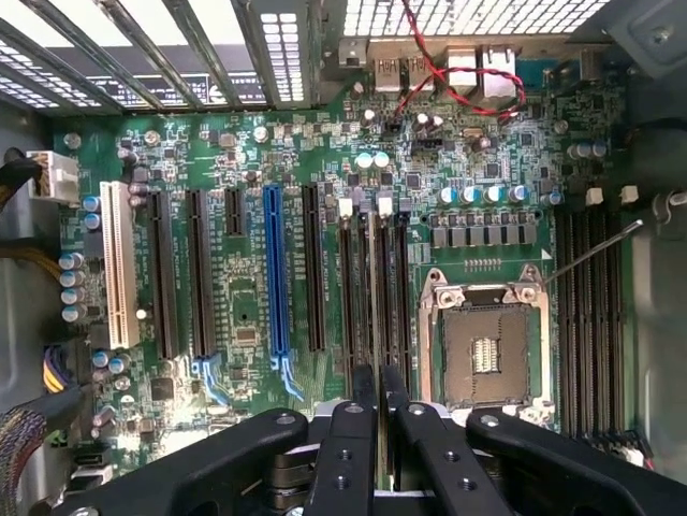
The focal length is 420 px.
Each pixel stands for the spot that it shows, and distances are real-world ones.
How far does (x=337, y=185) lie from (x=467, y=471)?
0.178 m

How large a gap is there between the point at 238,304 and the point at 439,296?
4.40 inches

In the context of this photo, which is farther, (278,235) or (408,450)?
(278,235)

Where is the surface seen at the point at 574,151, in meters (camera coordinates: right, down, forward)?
(0.132, -0.064, 0.239)

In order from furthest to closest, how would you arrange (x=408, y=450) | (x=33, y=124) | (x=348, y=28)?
(x=33, y=124) → (x=348, y=28) → (x=408, y=450)

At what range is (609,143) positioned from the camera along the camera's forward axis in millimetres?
246

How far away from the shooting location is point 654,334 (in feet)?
0.785

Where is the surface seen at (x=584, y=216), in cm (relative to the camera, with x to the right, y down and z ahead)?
(13.9, -2.7, 24.0)

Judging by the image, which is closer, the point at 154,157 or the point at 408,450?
the point at 408,450

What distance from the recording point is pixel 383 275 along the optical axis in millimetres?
236

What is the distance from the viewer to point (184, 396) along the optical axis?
0.769 feet

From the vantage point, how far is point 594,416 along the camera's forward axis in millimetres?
248

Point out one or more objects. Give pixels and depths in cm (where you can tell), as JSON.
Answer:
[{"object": "empty processor socket", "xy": [485, 350], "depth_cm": 24.3}, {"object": "ram", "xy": [373, 301]}]

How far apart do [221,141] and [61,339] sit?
137 millimetres

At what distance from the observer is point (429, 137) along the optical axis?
9.36 inches

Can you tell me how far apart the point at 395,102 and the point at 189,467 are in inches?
8.23

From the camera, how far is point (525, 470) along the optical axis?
3.71 inches

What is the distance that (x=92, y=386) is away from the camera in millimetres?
228
